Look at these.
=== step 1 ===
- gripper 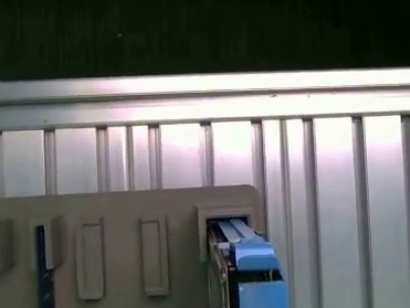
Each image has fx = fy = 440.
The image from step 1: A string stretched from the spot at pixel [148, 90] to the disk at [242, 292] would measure 200 millimetres.
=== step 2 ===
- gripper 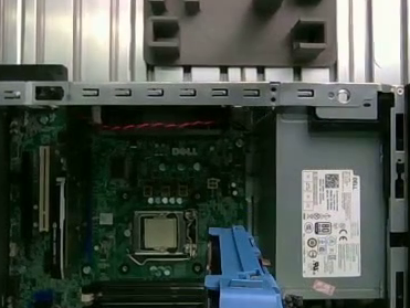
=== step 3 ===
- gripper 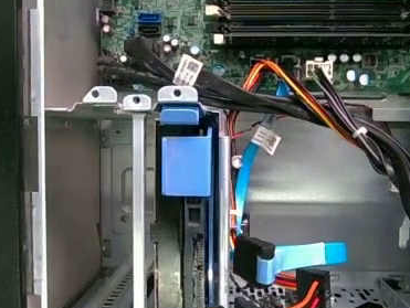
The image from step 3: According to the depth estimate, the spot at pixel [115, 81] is 320 millimetres from the camera.
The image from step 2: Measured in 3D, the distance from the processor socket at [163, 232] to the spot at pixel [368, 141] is 228 millimetres.
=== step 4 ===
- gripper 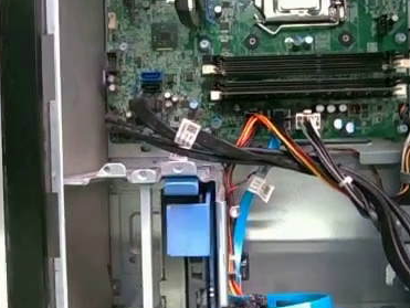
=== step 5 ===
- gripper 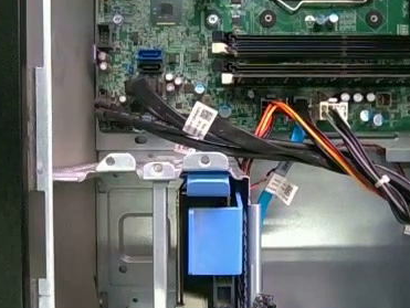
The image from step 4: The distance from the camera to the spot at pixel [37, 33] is 205 millimetres.
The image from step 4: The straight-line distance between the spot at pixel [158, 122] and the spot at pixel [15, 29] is 115 millimetres.
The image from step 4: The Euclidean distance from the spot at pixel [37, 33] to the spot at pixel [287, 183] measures 236 millimetres.
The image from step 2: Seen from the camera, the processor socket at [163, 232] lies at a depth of 449 millimetres.
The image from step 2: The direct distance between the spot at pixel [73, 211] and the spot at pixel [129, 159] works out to 84 millimetres.
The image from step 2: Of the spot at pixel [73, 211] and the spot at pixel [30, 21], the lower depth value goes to the spot at pixel [73, 211].
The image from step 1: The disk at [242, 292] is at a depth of 176 millimetres.
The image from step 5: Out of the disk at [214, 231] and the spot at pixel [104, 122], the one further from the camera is the spot at pixel [104, 122].
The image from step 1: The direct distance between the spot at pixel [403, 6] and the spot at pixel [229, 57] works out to 514 millimetres.
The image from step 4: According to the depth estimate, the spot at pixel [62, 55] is 274 millimetres from the camera.
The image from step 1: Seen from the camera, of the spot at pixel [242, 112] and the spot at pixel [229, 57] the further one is the spot at pixel [229, 57].
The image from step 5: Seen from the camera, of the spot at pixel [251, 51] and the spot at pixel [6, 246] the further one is the spot at pixel [251, 51].
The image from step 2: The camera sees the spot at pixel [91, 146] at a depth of 453 millimetres.
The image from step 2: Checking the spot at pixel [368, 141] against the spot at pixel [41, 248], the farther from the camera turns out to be the spot at pixel [41, 248].
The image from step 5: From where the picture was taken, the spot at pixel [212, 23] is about 303 millimetres away.
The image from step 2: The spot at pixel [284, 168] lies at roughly 314 millimetres from the camera.
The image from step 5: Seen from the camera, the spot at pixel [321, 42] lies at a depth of 296 millimetres.
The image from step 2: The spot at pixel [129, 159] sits 455 millimetres from the camera.
